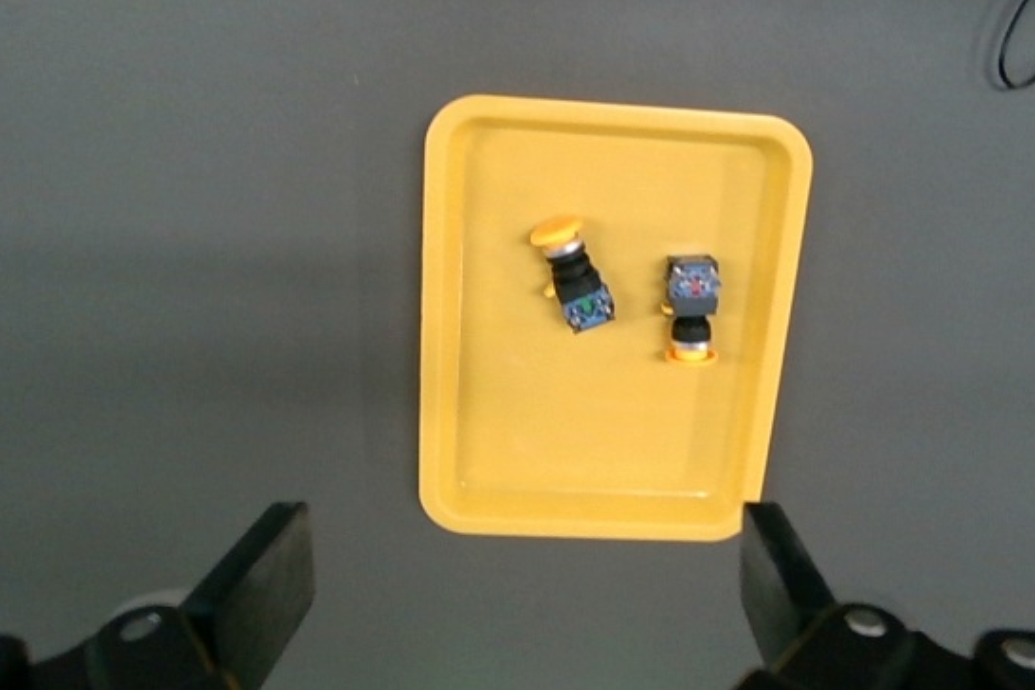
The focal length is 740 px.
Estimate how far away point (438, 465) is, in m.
0.563
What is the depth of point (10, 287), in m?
0.537
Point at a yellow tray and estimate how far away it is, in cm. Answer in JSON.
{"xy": [613, 457], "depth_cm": 59.2}
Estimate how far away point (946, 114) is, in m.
0.530
